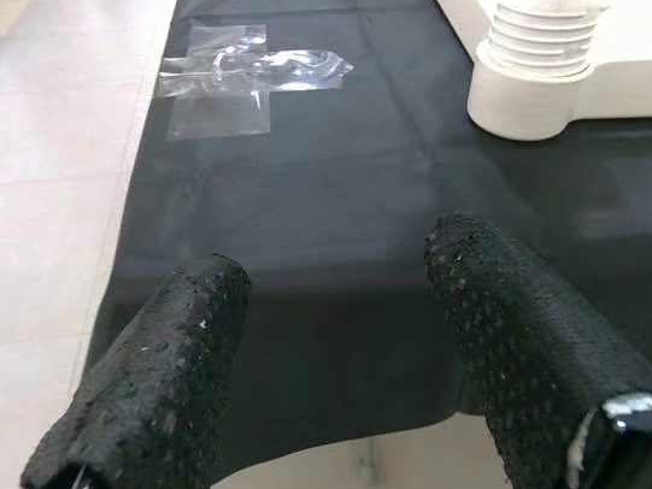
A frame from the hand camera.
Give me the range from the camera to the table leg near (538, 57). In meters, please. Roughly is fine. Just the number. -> 0.24
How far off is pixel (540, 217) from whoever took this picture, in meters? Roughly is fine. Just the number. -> 0.24
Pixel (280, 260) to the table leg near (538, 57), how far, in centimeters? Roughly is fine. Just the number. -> 16
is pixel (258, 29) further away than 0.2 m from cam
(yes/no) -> yes
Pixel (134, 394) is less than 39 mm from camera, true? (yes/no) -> no
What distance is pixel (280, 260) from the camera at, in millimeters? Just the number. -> 220
